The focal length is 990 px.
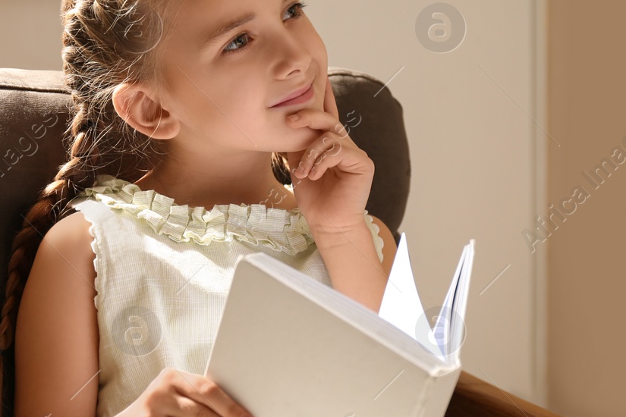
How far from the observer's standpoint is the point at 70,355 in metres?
0.91

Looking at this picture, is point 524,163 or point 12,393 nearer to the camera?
point 12,393

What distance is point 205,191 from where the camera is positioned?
1065 mm

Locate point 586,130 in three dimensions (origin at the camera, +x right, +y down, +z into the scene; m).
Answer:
(0.55, -0.16, 2.02)

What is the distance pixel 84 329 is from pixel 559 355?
56.4 inches

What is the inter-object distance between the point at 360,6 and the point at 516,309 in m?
0.78

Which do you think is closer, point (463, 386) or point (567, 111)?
point (463, 386)

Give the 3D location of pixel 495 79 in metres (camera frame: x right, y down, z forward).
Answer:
(0.36, -0.26, 1.96)

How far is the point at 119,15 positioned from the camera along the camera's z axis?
963mm

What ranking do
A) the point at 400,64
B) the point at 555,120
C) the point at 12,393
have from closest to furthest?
1. the point at 12,393
2. the point at 400,64
3. the point at 555,120

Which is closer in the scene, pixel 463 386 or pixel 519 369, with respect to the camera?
pixel 463 386

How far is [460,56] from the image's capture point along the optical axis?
6.14 ft

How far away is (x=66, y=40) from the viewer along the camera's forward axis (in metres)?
1.01

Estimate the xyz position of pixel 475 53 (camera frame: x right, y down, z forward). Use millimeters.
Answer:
(311, -298, 1900)

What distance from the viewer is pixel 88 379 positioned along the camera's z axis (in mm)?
927

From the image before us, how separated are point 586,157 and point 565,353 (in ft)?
1.39

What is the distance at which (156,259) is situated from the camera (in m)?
0.98

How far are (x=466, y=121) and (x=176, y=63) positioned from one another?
40.9 inches

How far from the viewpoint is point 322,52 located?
1.01 metres

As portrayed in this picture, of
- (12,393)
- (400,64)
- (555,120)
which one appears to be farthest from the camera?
(555,120)

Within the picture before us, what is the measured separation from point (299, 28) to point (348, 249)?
238mm

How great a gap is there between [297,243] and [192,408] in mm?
355

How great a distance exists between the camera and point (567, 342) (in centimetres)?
212
